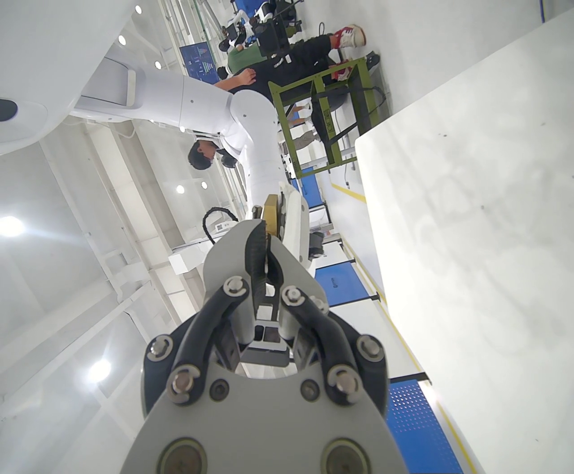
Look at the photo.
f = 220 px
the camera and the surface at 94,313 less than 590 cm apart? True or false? true
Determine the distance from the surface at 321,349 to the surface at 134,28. Roughly 6381 mm.
